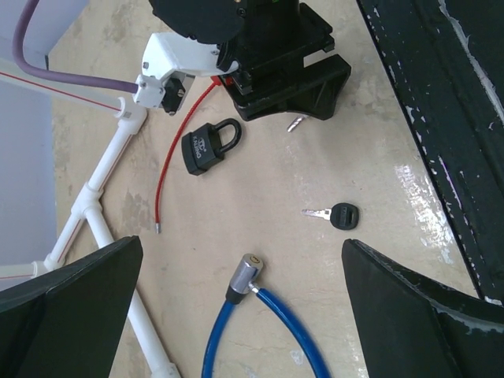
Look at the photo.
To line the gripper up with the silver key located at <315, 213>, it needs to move 68 mm to the right.
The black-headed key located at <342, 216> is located 204 mm from the end effector's fingertips.
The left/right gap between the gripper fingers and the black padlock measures 62 mm to the left.
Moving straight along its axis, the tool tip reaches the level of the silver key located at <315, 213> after 140 mm.
